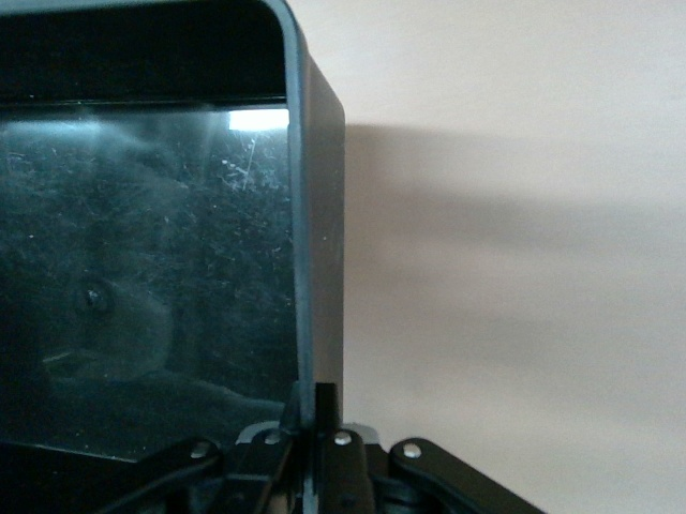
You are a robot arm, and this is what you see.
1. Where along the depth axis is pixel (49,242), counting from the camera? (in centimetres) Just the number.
24.0
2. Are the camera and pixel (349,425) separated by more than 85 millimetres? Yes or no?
Yes.
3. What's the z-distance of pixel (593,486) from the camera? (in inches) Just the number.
13.0
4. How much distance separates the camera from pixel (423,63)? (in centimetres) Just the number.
25.3
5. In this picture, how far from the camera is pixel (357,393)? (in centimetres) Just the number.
32.9
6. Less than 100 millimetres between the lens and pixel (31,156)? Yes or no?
No.
